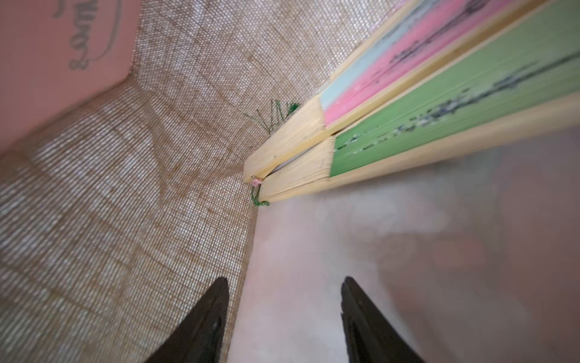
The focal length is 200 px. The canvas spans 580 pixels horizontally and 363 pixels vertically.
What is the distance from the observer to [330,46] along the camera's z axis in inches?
6.27

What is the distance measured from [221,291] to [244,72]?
160 millimetres

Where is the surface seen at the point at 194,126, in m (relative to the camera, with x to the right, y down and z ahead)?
(-0.090, -0.046, 0.206)

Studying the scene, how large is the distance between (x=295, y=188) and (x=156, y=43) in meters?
0.155

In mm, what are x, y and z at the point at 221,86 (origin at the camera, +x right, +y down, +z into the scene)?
(-57, -76, 186)

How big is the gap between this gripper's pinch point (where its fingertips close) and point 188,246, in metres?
0.103

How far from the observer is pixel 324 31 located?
15.5 cm

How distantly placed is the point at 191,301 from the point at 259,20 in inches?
7.92

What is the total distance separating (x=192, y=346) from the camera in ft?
0.202

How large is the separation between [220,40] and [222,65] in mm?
17

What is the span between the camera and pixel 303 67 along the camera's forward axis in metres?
0.174

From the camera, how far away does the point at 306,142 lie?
0.477 feet

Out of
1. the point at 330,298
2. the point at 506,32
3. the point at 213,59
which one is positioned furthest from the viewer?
the point at 213,59

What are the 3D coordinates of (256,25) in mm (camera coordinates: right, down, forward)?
(-21, -107, 156)

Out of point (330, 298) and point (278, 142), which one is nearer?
point (330, 298)

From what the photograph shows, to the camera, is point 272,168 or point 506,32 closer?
point 506,32

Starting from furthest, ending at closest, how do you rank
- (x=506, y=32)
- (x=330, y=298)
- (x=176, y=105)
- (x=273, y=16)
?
(x=176, y=105) → (x=273, y=16) → (x=330, y=298) → (x=506, y=32)

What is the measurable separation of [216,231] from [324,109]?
0.132 meters

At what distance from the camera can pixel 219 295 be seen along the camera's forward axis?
8.3 centimetres

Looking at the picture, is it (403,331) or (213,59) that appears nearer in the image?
(403,331)

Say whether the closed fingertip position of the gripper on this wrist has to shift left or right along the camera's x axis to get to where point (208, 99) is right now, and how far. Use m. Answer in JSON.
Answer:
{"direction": "left", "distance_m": 0.072}

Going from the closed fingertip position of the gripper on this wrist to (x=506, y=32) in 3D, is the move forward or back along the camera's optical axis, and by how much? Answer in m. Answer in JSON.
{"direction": "back", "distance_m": 0.028}

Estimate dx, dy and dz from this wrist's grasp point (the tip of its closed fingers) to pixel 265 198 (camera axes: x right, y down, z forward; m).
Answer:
(-0.018, -0.029, 0.099)

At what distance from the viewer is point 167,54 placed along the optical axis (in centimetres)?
16.7

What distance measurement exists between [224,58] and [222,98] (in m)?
0.033

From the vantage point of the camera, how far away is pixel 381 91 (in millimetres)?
104

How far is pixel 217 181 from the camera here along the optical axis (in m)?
0.200
